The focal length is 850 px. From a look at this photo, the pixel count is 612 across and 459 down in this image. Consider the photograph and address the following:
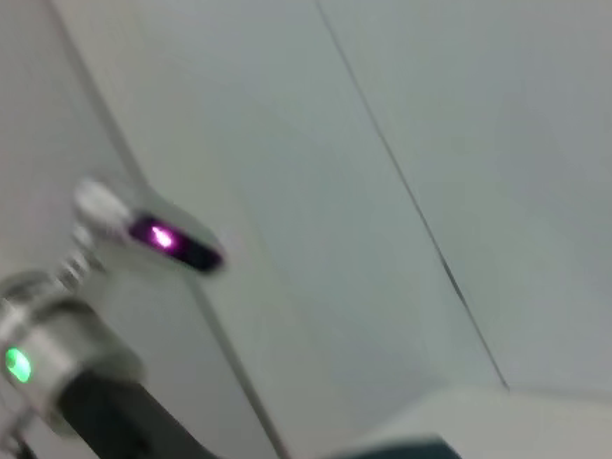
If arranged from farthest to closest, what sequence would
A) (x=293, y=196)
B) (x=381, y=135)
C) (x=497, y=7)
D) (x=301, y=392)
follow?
(x=301, y=392), (x=293, y=196), (x=381, y=135), (x=497, y=7)

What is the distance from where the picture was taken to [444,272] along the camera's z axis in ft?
2.737

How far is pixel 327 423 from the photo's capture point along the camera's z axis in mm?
1320

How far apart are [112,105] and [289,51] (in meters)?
0.660

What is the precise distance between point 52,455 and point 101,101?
0.614 m

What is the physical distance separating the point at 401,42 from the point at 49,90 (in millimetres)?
919

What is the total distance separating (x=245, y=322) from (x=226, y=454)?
11.96 inches

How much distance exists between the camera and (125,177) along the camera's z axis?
4.968 feet

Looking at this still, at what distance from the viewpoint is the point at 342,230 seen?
3.185 feet

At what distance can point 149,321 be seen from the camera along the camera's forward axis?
1529mm

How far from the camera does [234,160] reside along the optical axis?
113.6 centimetres

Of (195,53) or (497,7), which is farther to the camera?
(195,53)

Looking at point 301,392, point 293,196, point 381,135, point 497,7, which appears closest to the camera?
point 497,7

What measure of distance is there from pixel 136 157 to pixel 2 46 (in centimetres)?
27.8

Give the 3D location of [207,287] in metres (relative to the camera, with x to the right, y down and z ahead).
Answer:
(-0.175, 0.104, 1.515)

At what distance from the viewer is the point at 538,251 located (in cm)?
69.6

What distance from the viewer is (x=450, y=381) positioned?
36.54 inches

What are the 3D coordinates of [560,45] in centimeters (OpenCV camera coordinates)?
(17.2, -12.4, 57.2)

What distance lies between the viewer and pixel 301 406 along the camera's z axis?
138.3 cm

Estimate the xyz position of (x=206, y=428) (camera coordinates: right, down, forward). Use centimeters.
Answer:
(-18.3, 36.8, 156.2)

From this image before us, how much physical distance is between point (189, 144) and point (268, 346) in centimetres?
36.0

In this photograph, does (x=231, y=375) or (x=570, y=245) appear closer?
(x=570, y=245)

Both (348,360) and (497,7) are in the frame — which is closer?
(497,7)
